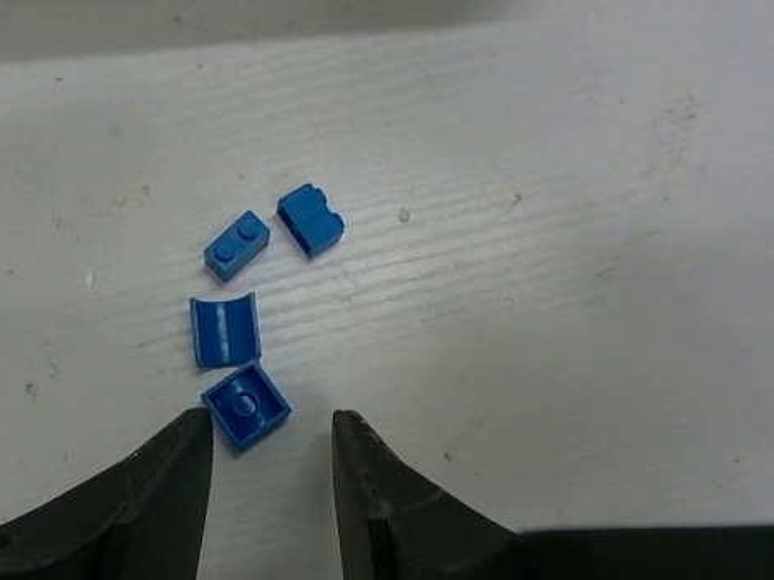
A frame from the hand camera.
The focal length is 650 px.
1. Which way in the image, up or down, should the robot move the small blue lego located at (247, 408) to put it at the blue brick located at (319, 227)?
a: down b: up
b
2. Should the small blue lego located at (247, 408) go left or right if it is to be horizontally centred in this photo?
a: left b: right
b
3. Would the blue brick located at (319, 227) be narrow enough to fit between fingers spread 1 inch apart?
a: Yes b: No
a
